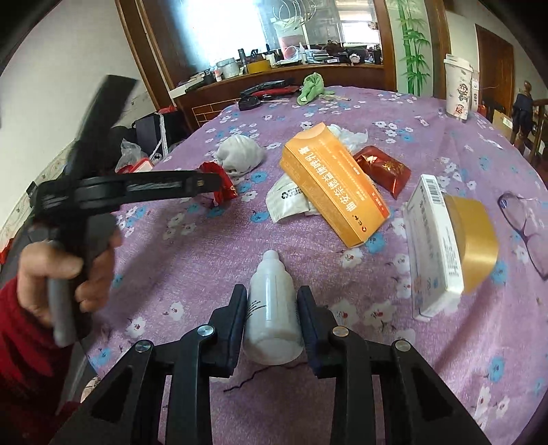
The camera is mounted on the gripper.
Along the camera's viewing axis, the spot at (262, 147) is 33.9 cm out.
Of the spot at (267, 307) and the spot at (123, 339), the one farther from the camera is the spot at (123, 339).
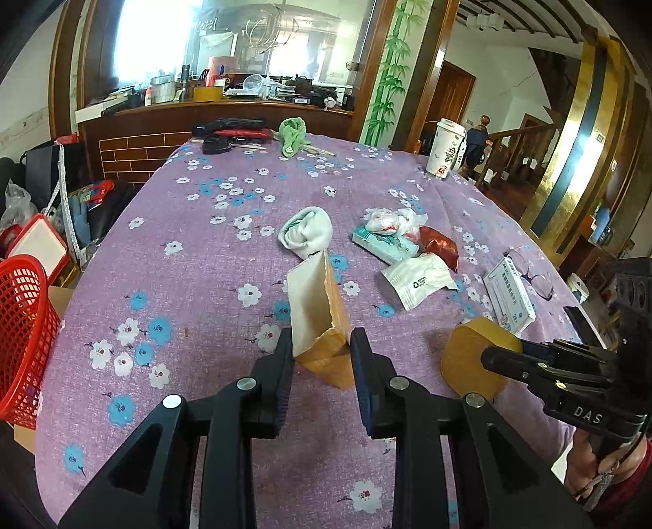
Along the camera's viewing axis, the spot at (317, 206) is 37.2 cm out.
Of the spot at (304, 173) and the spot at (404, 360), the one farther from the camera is the spot at (304, 173).
